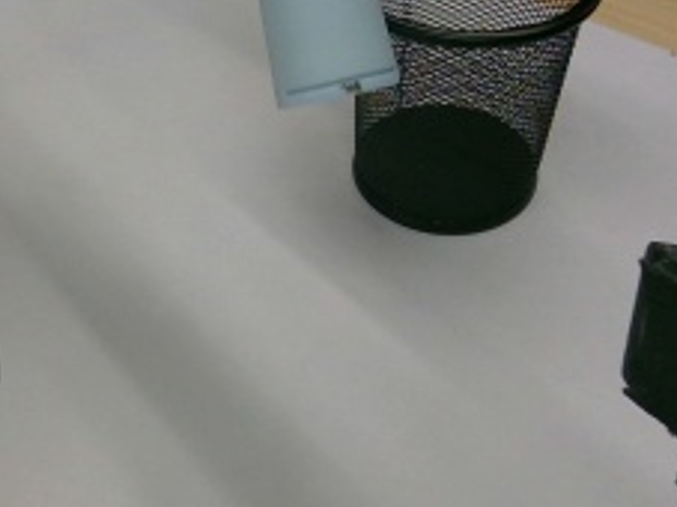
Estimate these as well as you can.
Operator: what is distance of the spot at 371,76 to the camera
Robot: I'd estimate 18.1 cm.
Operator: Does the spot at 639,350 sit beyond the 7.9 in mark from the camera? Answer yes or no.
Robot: no
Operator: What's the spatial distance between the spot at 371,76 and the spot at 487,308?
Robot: I'd say 11.7 cm.
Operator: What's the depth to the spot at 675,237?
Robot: I'd estimate 28.5 cm.
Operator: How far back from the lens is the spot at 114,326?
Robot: Somewhere near 25.4 cm.
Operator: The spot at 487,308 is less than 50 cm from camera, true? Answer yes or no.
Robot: yes
